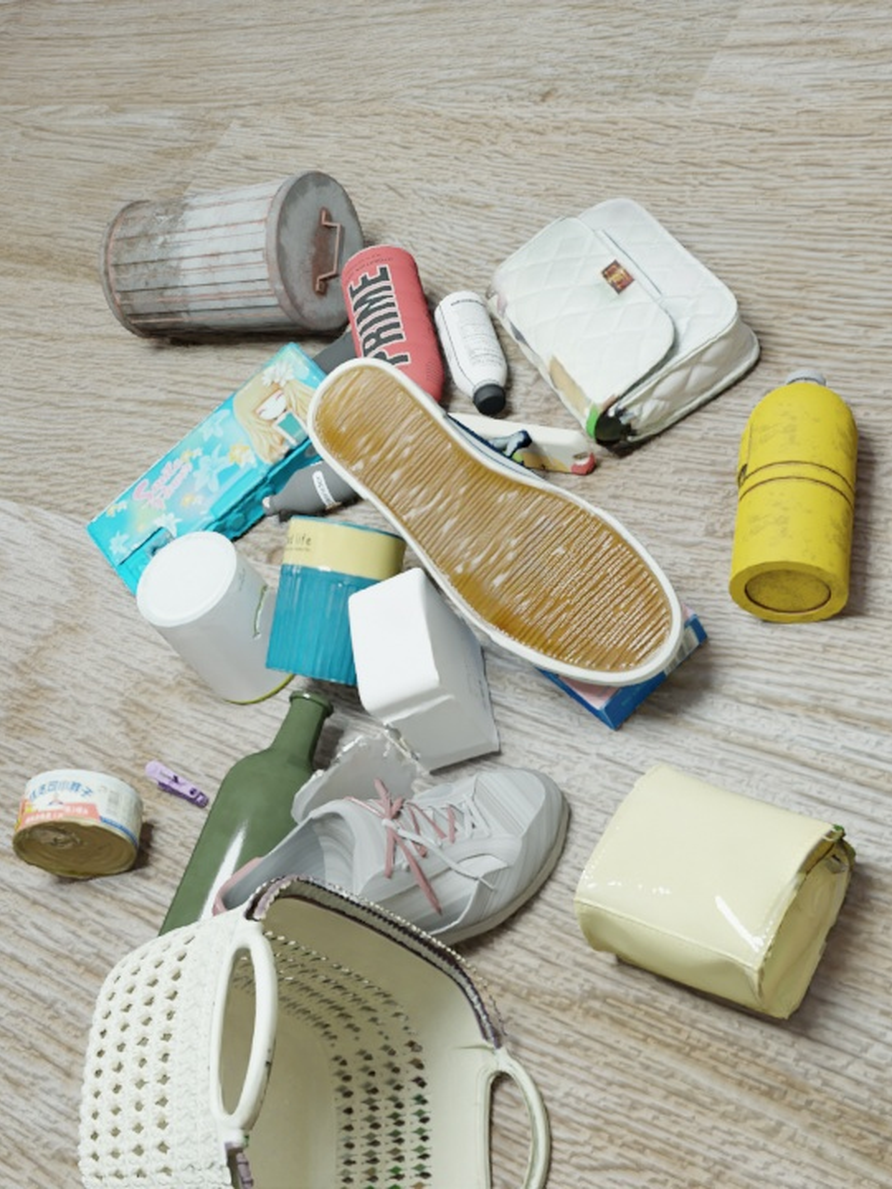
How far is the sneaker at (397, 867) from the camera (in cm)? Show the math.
Edge pixels: (224, 891), (563, 851)
Actual size across the view: about 20.0 cm
Apparent size = sqrt((563 - 224)^2 + (891 - 851)^2) = 341 px
Focal length: about 1520 px
Distance = focal length * actual size / apparent size = 1520 * 20.0 / 341 = 89.1 cm
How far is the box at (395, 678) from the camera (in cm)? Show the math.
Edge pixels: (292, 810), (500, 739)
Actual size across the view: about 13.9 cm
Apparent size = sqrt((500 - 292)^2 + (810 - 739)^2) = 220 px
Distance = focal length * actual size / apparent size = 1520 * 13.9 / 220 = 96.0 cm
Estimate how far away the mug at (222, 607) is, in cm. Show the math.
Edge pixels: (159, 550), (287, 684)
Actual size across the view: about 13.2 cm
Apparent size = sqrt((287 - 159)^2 + (684 - 550)^2) = 185 px
Distance = focal length * actual size / apparent size = 1520 * 13.2 / 185 = 108.5 cm
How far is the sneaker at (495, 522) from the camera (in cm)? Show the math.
Edge pixels: (310, 411), (673, 660)
Actual size across the view: about 28.7 cm
Apparent size = sqrt((673 - 310)^2 + (660 - 411)^2) = 440 px
Distance = focal length * actual size / apparent size = 1520 * 28.7 / 440 = 99.1 cm
